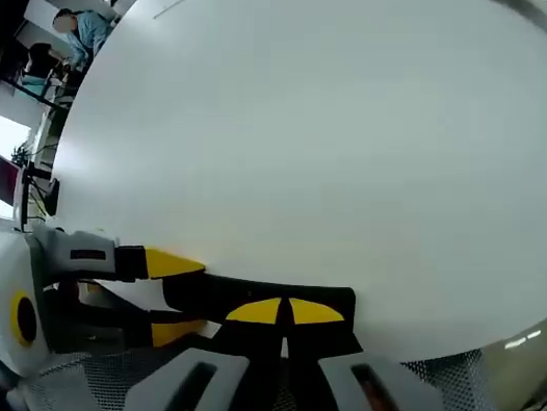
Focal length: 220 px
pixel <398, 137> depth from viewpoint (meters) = 0.128
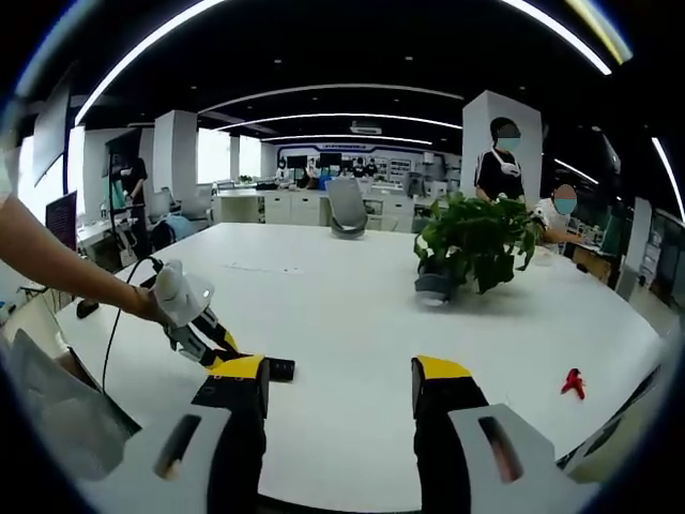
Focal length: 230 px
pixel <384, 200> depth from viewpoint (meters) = 2.606
